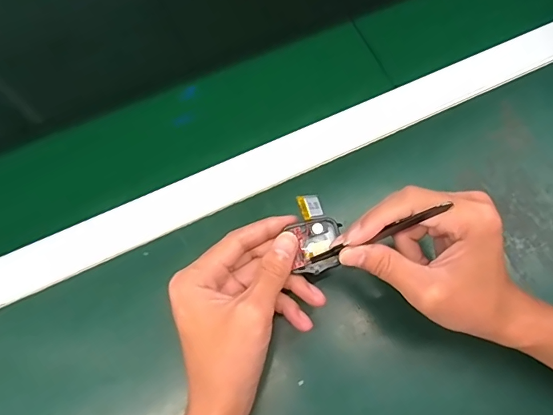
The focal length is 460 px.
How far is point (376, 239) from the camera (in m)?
0.30
